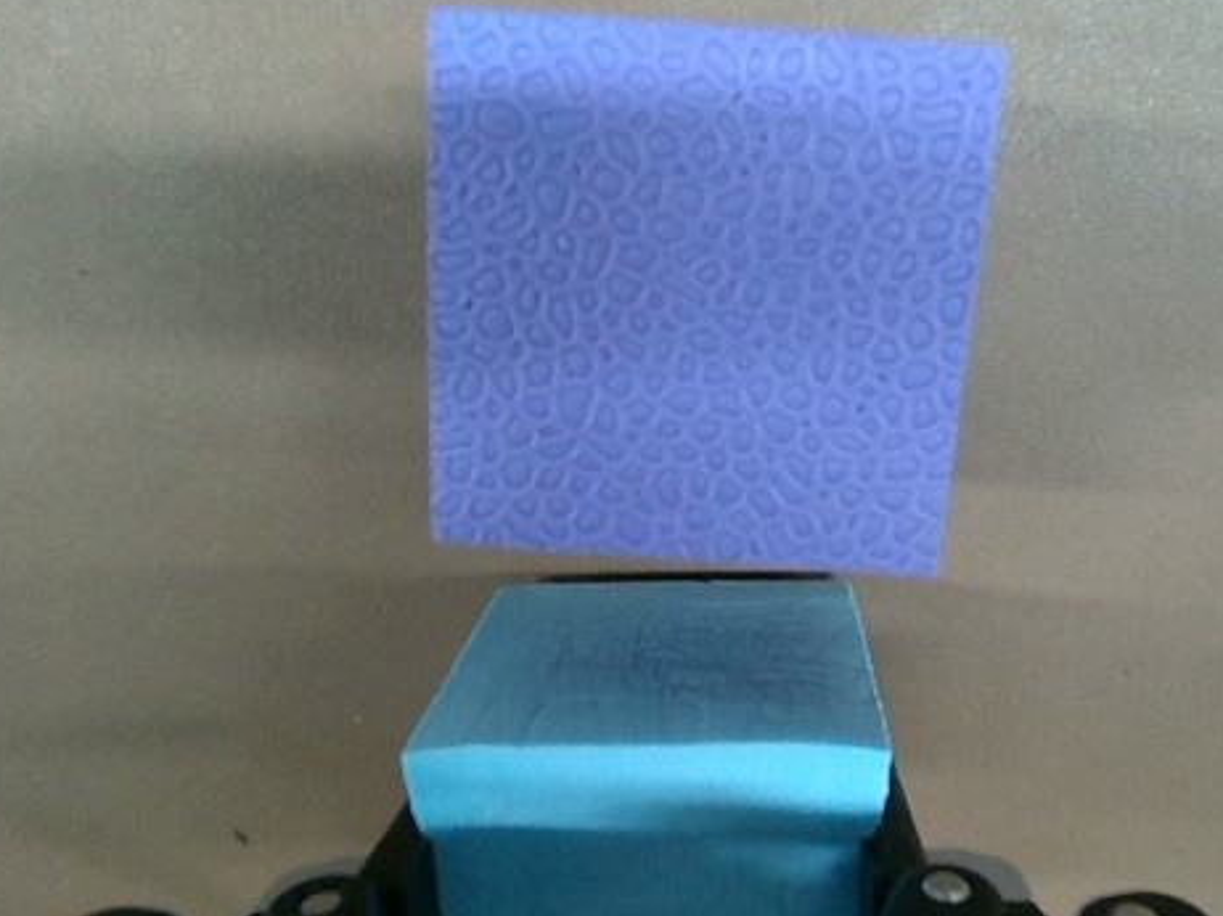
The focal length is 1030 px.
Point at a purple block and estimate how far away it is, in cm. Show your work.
Pixel: (710, 231)
Opposite edges: (430, 273), (971, 313)
Size in pixels = sqrt((971 - 430)^2 + (313 - 273)^2) = 542 px
True size ≈ 5.9 cm
Depth = focal length * true size / size in pixels = 1030 * 5.9 / 542 = 11.2 cm
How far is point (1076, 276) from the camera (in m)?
0.171
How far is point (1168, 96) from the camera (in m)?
0.163
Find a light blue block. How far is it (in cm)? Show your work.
Pixel: (647, 766)
Opposite edges: (419, 823), (877, 823)
Size in pixels = 877 - 419 = 458 px
True size ≈ 5.7 cm
Depth = focal length * true size / size in pixels = 1030 * 5.7 / 458 = 12.8 cm
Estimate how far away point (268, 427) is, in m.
0.181
